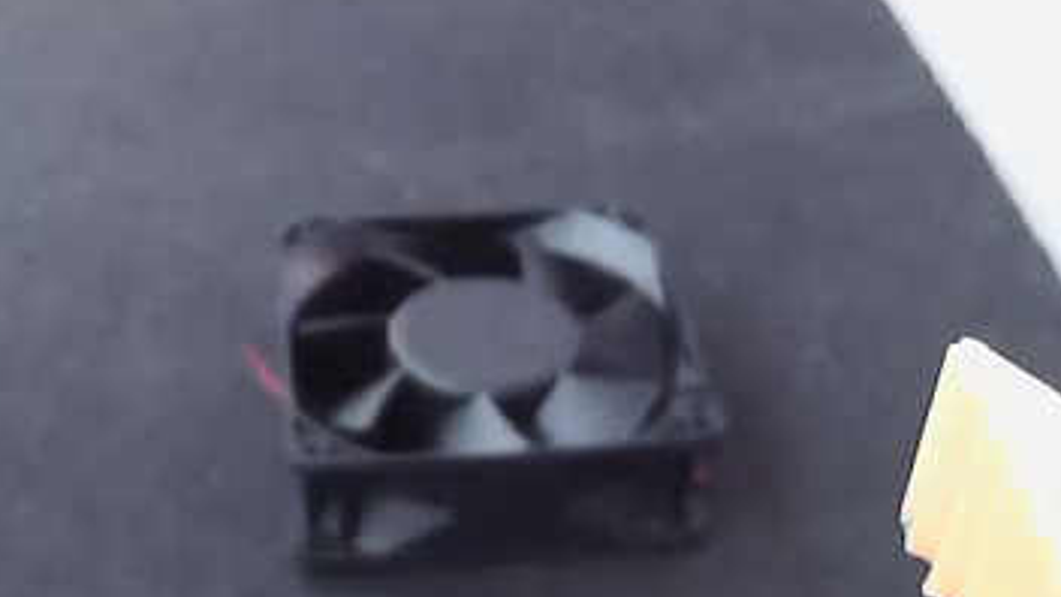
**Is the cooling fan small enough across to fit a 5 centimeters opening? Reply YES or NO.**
NO

